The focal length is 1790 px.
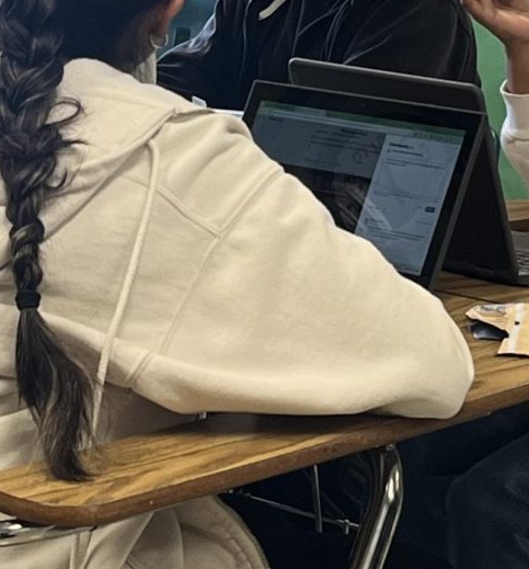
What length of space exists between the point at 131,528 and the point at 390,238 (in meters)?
0.57

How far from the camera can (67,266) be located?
1394 millimetres

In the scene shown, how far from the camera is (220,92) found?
111 inches

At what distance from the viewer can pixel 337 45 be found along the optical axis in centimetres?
261

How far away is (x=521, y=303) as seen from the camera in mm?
1874

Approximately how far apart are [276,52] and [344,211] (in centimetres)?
85

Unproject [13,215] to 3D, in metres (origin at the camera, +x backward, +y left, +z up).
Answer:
(-1.38, 0.20, 0.05)

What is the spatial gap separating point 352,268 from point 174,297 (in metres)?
0.15

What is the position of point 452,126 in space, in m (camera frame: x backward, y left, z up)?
(-1.83, -0.19, 0.16)

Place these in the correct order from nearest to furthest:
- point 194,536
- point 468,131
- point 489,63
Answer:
1. point 194,536
2. point 468,131
3. point 489,63

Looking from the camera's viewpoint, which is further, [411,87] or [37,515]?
[411,87]

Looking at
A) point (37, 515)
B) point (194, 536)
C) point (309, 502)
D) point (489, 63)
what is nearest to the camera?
point (37, 515)

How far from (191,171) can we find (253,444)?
220mm

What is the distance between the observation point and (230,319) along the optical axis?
1401 millimetres

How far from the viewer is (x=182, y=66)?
279cm

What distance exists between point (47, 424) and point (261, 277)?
0.21m

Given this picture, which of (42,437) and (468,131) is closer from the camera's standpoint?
(42,437)

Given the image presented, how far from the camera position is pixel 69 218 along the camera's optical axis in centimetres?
140

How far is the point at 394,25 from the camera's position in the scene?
253 centimetres

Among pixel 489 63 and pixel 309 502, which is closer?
pixel 309 502

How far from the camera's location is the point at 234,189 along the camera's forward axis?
4.65 ft

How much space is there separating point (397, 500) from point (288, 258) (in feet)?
0.76

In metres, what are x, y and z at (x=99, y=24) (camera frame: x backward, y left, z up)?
(-1.49, 0.14, 0.22)
